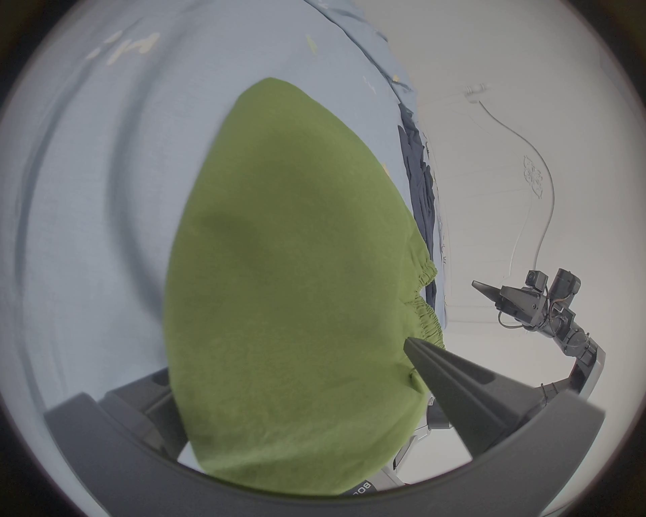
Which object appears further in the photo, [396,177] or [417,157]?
[417,157]

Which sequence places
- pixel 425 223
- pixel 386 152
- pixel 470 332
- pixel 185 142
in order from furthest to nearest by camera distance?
pixel 470 332
pixel 425 223
pixel 386 152
pixel 185 142

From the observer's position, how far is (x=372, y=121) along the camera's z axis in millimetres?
249

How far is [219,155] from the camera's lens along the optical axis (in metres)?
0.076

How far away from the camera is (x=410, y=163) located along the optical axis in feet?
1.272

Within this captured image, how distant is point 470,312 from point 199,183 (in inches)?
38.63

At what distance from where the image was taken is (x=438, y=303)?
59.8cm

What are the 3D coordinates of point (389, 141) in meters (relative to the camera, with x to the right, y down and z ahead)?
(0.135, -0.237, 0.300)

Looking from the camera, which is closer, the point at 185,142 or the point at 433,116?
the point at 185,142

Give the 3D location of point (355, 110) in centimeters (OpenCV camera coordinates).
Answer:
(4.7, -21.6, 20.3)

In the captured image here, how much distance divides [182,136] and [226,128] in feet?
0.088

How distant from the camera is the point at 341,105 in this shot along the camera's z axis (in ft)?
0.574

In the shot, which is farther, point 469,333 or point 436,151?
point 436,151

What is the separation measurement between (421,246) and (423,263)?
0.021 m

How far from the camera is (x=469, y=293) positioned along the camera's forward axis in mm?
656

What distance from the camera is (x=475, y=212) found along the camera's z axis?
662 mm

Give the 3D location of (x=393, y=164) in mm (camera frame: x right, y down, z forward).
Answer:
(136, -182, 297)

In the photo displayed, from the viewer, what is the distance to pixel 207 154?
0.072 meters

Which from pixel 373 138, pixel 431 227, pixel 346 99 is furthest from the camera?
pixel 431 227

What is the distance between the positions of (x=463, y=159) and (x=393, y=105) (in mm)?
606

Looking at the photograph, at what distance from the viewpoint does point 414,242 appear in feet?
0.606

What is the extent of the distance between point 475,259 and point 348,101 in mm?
851

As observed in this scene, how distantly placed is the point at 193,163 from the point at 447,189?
1.049m
